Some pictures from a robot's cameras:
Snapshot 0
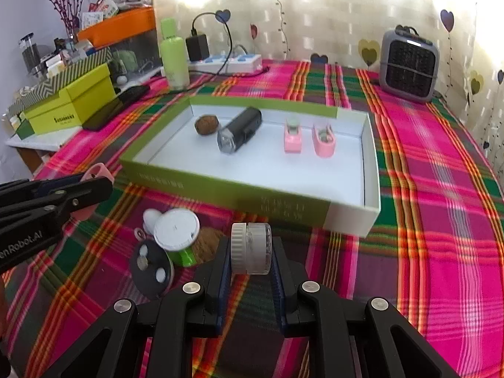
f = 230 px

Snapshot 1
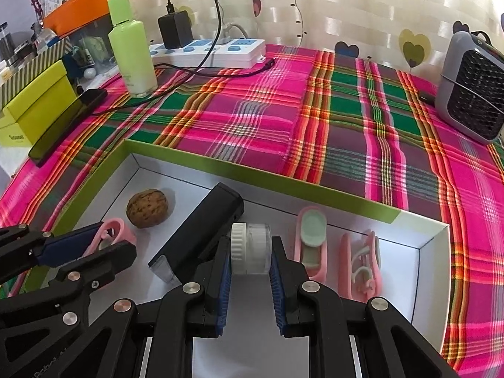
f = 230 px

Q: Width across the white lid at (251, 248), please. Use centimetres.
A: 2.0 cm.
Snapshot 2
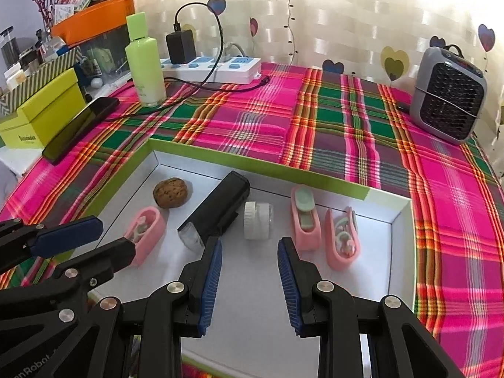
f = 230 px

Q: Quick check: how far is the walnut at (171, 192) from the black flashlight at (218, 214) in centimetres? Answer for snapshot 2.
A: 4.7 cm.
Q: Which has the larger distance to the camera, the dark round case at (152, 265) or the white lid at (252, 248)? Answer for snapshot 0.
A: The dark round case.
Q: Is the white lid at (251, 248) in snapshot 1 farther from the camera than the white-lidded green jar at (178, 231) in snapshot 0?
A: No.
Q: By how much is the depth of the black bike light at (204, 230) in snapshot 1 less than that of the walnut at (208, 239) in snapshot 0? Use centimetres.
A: 2.6 cm.
